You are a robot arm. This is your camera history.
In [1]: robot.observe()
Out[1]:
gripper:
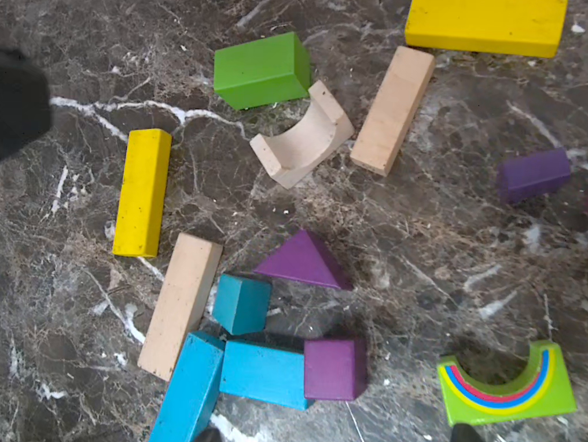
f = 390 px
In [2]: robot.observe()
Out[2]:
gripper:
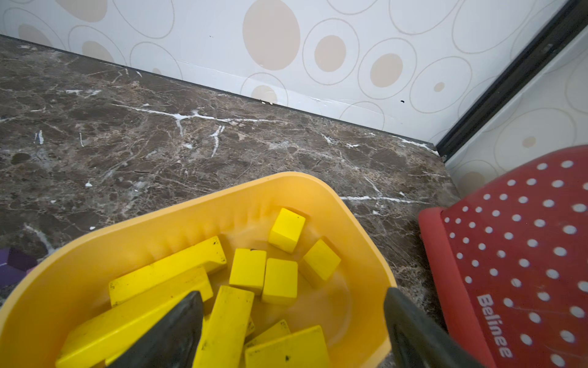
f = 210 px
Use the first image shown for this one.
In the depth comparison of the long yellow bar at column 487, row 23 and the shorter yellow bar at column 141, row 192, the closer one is the long yellow bar.
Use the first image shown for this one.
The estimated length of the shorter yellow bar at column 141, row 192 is 9.1 cm.
